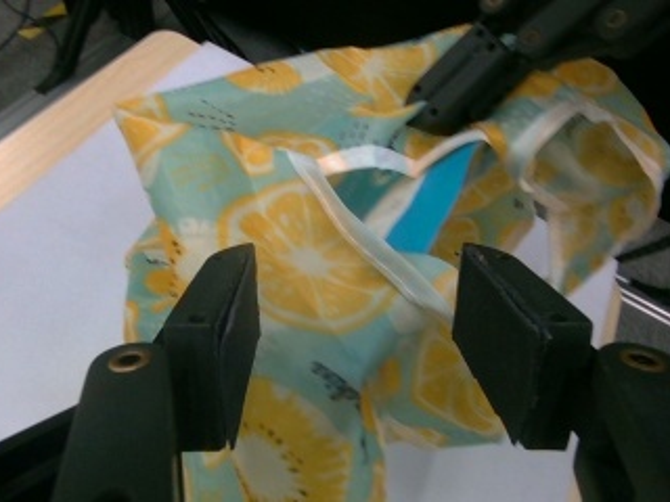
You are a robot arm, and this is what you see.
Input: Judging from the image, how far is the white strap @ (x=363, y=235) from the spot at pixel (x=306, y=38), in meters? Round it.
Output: Roughly 1.45 meters.
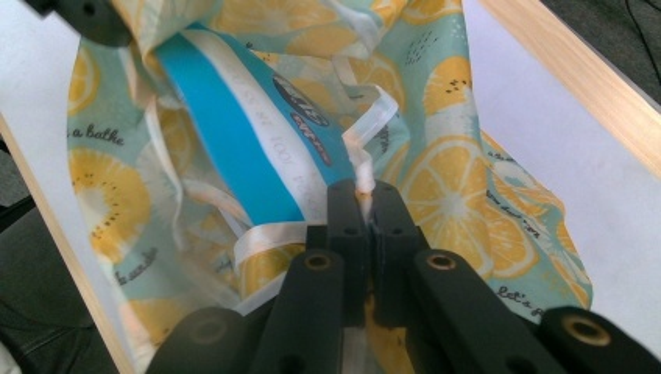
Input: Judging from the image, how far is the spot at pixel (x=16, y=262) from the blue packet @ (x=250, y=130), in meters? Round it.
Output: Roughly 0.52 meters.
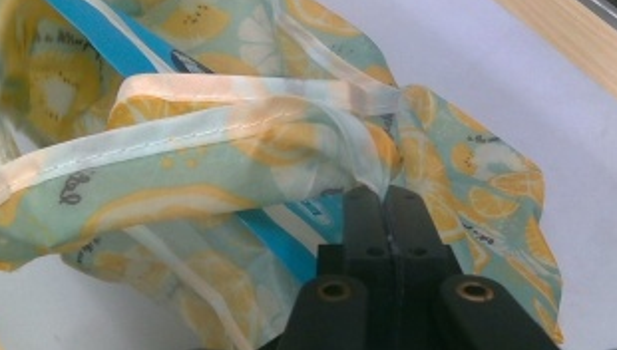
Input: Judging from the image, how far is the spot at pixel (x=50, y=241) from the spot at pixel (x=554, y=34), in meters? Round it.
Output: Roughly 0.42 meters.
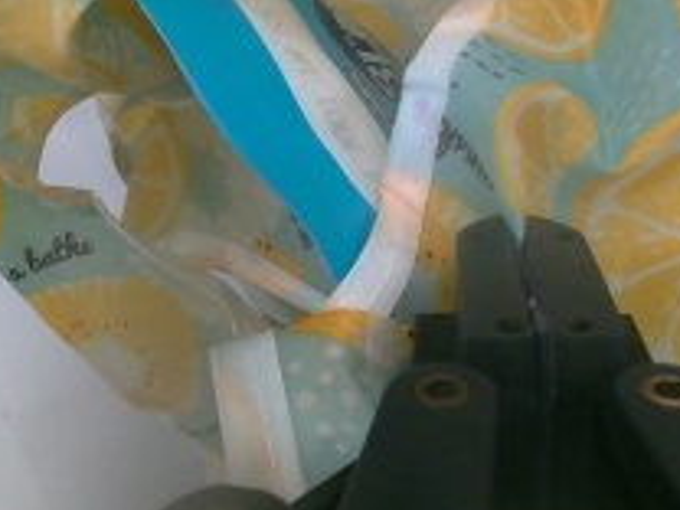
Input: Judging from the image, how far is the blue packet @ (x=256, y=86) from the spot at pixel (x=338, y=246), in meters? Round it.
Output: Roughly 0.02 meters.
